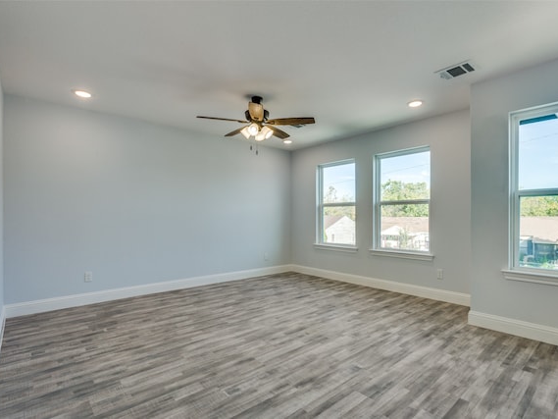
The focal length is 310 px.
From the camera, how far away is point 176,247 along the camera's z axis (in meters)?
5.11

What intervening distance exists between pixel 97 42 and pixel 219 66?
101 centimetres

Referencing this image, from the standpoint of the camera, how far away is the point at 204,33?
2.46m

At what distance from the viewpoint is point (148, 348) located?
9.32 feet

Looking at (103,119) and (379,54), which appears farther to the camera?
(103,119)

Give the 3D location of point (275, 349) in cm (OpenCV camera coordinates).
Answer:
(-3, 128, 279)

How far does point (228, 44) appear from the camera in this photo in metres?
2.61

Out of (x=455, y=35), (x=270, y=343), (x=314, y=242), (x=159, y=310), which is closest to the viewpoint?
(x=455, y=35)

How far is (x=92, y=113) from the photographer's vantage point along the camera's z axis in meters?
4.37

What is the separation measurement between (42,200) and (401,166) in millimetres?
5124

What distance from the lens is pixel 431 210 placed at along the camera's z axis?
14.7 ft

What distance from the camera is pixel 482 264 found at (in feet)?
10.8

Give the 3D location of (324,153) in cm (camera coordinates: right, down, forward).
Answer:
(91, -112, 610)

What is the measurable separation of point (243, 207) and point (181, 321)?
2817mm

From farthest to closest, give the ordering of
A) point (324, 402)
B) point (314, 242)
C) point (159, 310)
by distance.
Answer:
1. point (314, 242)
2. point (159, 310)
3. point (324, 402)

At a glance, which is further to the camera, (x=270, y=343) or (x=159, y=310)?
(x=159, y=310)

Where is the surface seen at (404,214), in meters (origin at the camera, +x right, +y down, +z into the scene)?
(2.01, 0.08, 4.85)

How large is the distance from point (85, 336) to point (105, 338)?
0.76 ft

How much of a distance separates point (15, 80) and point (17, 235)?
5.90 feet

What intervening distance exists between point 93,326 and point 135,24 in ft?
9.96

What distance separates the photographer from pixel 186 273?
522 cm

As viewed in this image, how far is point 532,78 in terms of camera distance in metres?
2.95

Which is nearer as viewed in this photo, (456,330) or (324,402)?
(324,402)
